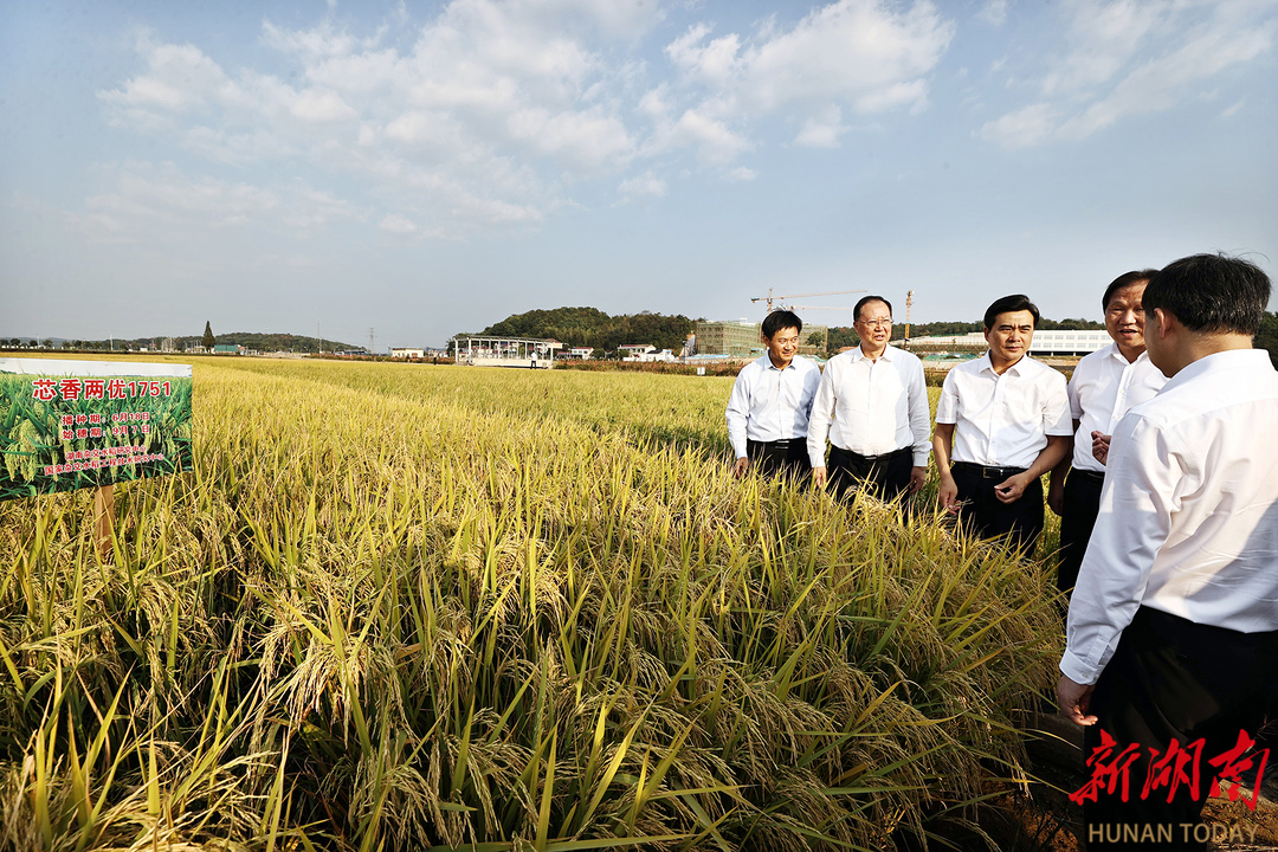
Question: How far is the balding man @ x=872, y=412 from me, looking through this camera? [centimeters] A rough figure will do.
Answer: 272 cm from the camera.

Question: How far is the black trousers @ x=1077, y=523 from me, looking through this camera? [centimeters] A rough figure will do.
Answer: 237 cm from the camera.

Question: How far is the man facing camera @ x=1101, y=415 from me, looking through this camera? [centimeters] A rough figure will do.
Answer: 237 cm from the camera.

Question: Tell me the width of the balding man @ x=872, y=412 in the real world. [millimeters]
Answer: Probably around 501 mm.

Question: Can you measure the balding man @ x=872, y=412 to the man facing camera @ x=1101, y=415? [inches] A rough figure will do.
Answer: Roughly 31 in.

